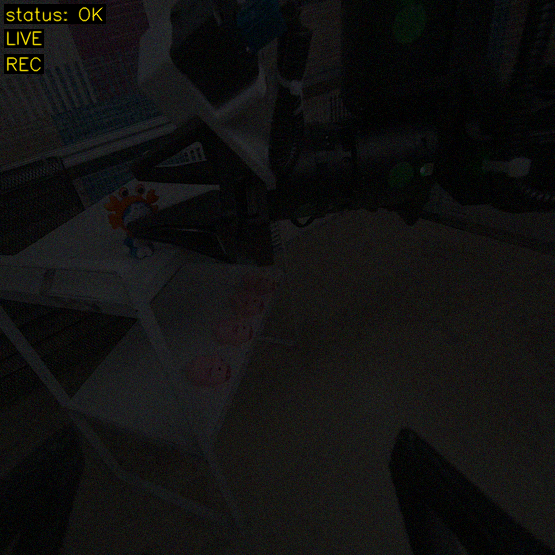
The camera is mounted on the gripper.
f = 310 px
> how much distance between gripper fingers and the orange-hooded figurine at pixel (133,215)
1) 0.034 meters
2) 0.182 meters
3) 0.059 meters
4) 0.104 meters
2)
